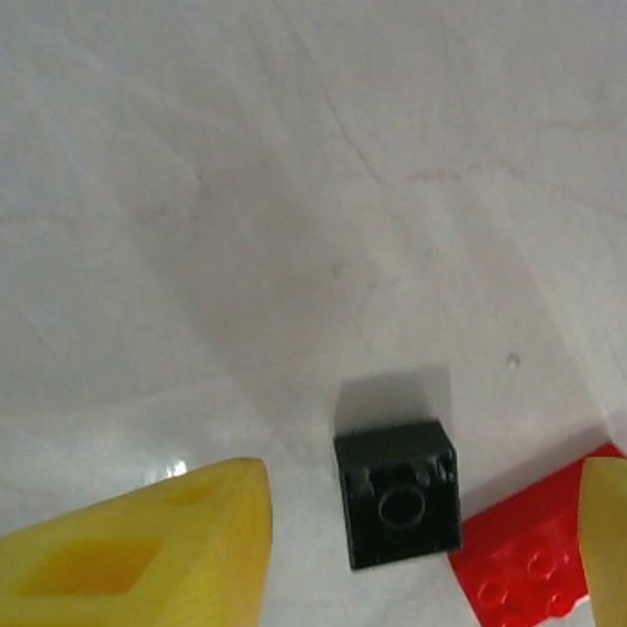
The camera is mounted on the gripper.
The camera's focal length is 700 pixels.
Give the pixel coordinates of the black lego. -> (395,495)
How far are the pincers' tips from the red lego near (534,578)? -> Distance is 5.3 inches.
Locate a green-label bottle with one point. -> I don't see any green-label bottle in this image.
